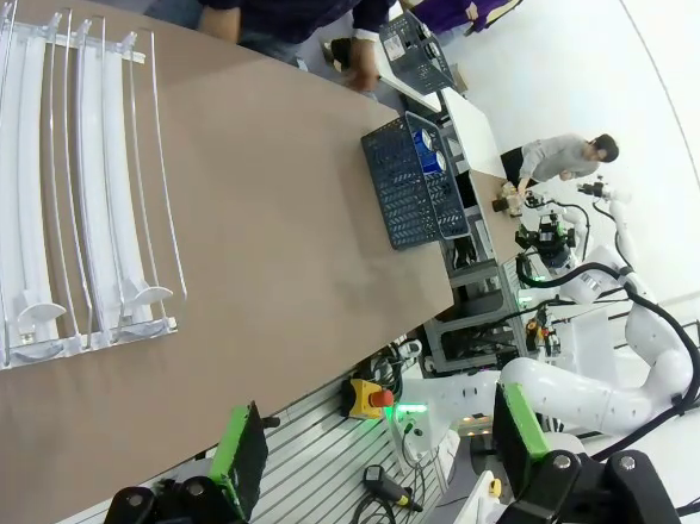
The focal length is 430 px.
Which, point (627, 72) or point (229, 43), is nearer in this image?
point (229, 43)

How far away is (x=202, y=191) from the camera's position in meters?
0.554

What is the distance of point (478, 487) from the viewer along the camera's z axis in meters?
1.122

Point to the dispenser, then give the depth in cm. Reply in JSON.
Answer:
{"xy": [75, 191], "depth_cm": 39.7}

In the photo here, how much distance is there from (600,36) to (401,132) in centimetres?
374.2

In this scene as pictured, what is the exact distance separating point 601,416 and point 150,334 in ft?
2.717

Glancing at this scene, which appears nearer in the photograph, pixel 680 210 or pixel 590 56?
pixel 680 210

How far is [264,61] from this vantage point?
743mm

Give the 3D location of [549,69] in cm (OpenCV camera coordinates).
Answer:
(187.7, -187.0, 354.9)

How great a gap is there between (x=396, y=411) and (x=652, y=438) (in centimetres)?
330.9

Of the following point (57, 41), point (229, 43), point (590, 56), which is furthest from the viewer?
point (590, 56)

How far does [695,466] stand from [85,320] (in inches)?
147.65

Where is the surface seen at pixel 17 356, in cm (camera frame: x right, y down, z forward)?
(-30.3, 8.1, 30.2)

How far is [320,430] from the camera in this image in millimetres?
818

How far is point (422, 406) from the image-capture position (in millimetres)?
996

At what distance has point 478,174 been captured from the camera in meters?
2.706

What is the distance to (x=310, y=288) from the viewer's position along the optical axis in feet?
2.288

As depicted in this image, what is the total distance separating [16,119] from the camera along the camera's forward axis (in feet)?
1.118
